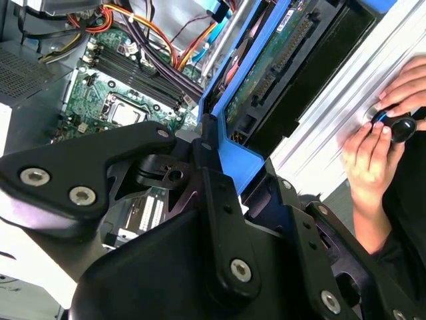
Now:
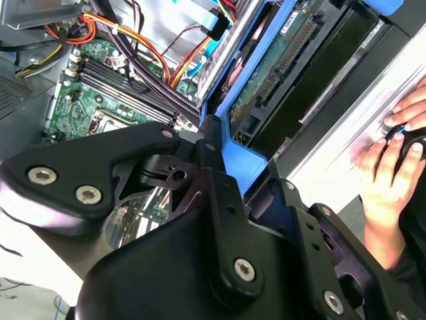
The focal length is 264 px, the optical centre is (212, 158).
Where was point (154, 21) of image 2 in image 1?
[163, 12]
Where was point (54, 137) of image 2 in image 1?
[70, 118]
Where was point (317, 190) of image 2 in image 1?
[310, 172]
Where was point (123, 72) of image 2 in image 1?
[134, 59]
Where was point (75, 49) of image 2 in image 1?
[92, 38]
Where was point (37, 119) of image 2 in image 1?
[55, 102]
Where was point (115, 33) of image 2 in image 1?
[131, 20]
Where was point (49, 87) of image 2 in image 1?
[67, 73]
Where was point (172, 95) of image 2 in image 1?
[178, 78]
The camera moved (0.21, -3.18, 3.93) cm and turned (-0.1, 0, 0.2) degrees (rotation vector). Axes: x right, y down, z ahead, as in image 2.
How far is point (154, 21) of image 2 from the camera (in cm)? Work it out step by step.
Same point in image 1: (163, 12)
Lens distortion: small
Corrected for the turn = (163, 12) rotated by (0.1, 0, -0.2) degrees = (162, 12)
Shift in y = 12 − 21 = -9 px, too small to triangulate
Estimated depth ≈ 32.3 cm
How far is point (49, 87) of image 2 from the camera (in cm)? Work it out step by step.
Same point in image 1: (67, 73)
Lens distortion: small
Corrected for the turn = (67, 73) rotated by (0.1, 0, -0.2) degrees = (67, 73)
Shift in x = 67 − 49 = 18 px
Pixels from centre = 67 − 212 = -145 px
Depth = (focal length × move right − pixels from centre × move ahead) ÷ shift = (264 × 0.21 − (-145) × 3.93) ÷ 18 = (55.44 − (-569.85)) ÷ 18 = 625.29 ÷ 18 = 34.7 cm
